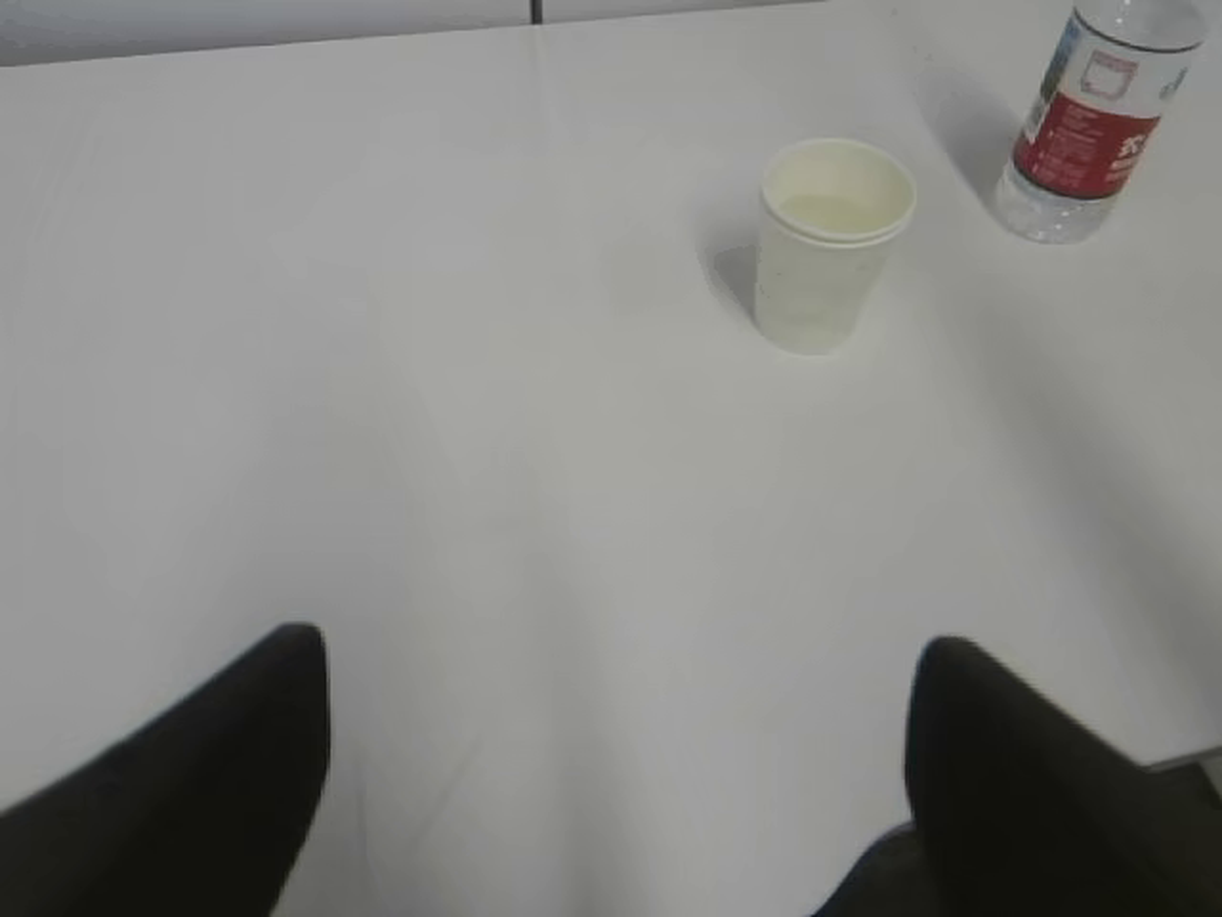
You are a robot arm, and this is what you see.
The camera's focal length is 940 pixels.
> The arm nudges the bottle at pixel 1121,58 directly toward the cup. In which image direction does the bottle at pixel 1121,58 move, right or left?
Left.
> Would sliding the cup rightward in the image start closing the horizontal gap to the bottle at pixel 1121,58?
Yes.
> If a waterline drawn on the image rose steadily from its bottom edge, which of the cup or the bottle at pixel 1121,58 would it reach last?
The bottle.
